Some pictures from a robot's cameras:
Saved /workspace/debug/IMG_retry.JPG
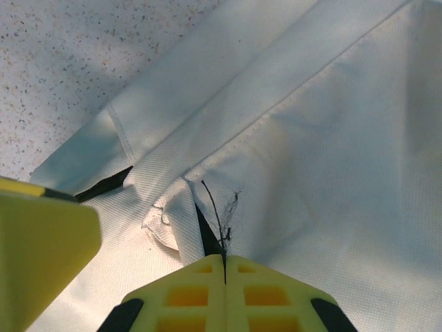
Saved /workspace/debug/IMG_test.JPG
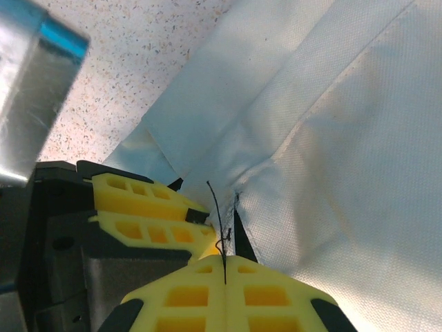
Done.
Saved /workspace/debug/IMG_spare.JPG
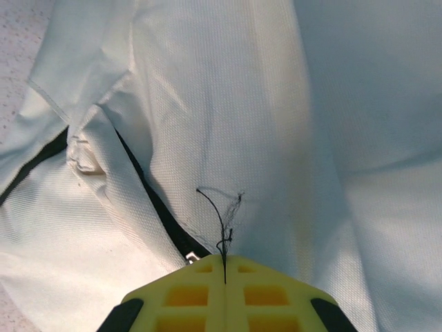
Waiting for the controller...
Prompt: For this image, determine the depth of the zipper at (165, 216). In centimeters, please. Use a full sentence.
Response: Measured from the camera, the zipper at (165, 216) is 13.0 centimetres away.

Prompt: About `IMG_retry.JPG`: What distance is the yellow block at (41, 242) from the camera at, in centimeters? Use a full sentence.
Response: The yellow block at (41, 242) lies at roughly 7.0 centimetres from the camera.

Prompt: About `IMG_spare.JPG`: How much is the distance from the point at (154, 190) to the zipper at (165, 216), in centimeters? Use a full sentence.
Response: The vector from the point at (154, 190) to the zipper at (165, 216) has a length of 1.4 centimetres.

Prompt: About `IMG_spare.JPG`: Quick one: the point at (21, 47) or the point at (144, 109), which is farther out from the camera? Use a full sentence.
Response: Of the point at (144, 109) and the point at (21, 47), the more remote from the camera is the point at (21, 47).

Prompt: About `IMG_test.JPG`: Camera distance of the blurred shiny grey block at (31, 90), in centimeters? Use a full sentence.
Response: Relative to the camera, the blurred shiny grey block at (31, 90) sits at a depth of 6.5 centimetres.

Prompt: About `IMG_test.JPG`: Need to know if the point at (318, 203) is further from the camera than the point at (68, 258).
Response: yes

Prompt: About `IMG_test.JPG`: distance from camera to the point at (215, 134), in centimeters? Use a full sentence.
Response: The point at (215, 134) sits 18.1 centimetres from the camera.

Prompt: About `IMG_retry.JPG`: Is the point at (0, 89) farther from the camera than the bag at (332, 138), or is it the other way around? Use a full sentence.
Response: Seen from the camera, of the point at (0, 89) and the bag at (332, 138) the further one is the point at (0, 89).

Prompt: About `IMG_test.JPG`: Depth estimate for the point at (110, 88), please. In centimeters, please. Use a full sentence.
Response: From the lens, the point at (110, 88) is about 26.3 centimetres away.

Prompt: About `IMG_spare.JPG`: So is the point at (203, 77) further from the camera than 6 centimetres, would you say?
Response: yes

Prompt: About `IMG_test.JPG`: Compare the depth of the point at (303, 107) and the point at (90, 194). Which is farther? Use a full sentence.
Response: Measured from the camera, the farther of the point at (303, 107) and the point at (90, 194) is the point at (303, 107).

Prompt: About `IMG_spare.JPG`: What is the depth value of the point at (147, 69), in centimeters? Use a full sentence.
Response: From where the picture was taken, the point at (147, 69) is about 14.0 centimetres away.

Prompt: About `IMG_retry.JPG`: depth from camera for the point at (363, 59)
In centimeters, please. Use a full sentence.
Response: The point at (363, 59) lies at roughly 17.6 centimetres from the camera.

